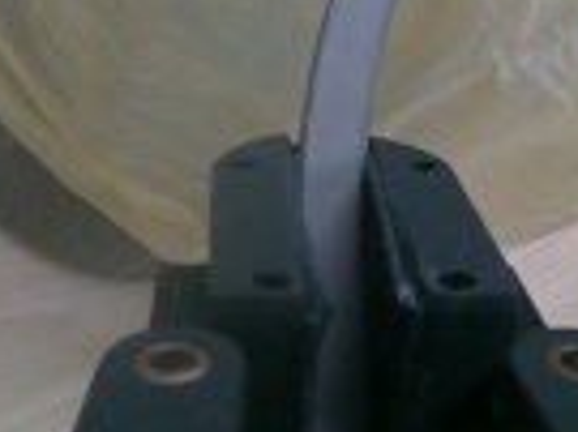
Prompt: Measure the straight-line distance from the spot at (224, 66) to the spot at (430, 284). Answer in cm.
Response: Roughly 13.9 cm in a straight line.

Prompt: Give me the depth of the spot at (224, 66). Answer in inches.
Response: Looks like 8.2 in.

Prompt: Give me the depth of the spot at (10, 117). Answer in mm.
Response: That's 264 mm.

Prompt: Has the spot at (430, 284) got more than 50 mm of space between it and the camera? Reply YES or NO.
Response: YES

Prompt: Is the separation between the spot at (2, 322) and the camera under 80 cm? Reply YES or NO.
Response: YES

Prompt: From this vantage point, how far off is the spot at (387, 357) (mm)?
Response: The depth is 84 mm.

